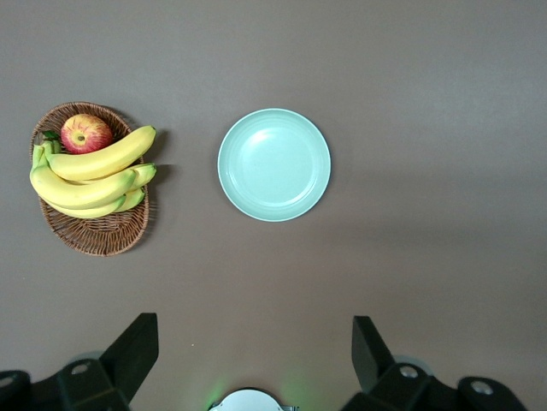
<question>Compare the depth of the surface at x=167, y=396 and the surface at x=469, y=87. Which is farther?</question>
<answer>the surface at x=167, y=396</answer>
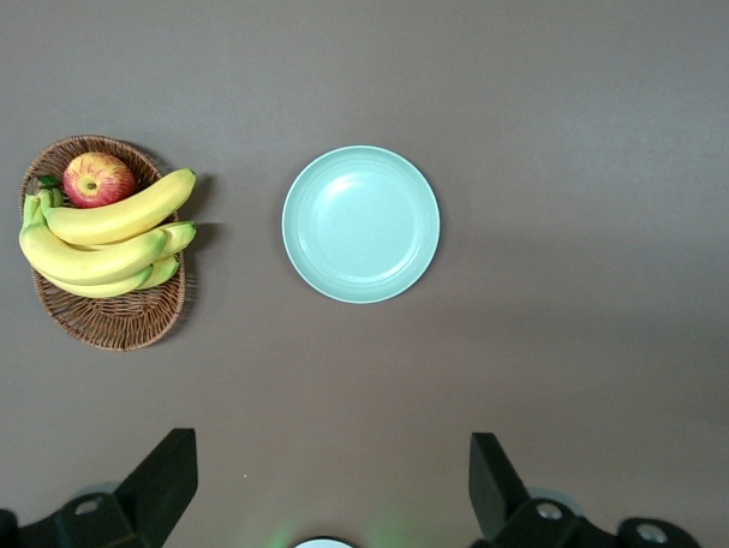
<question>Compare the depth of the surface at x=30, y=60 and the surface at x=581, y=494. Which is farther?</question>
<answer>the surface at x=581, y=494</answer>
